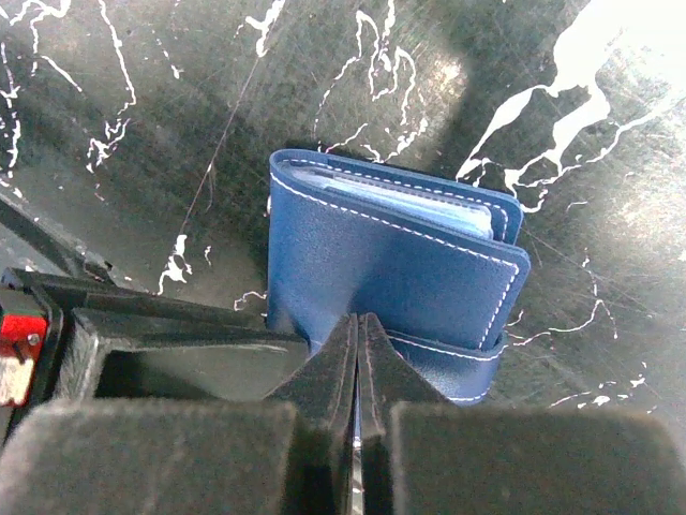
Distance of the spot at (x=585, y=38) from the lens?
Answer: About 0.100 metres from the camera.
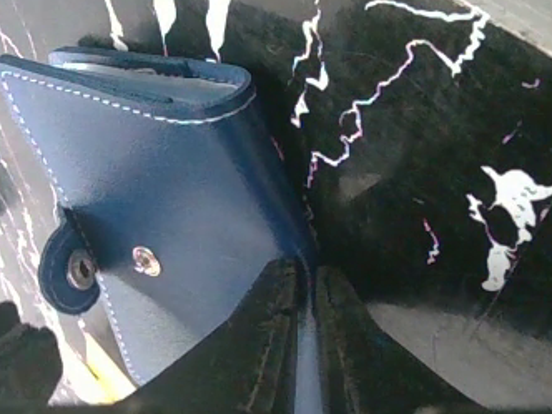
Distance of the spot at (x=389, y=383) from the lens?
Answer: About 0.084 metres from the camera.
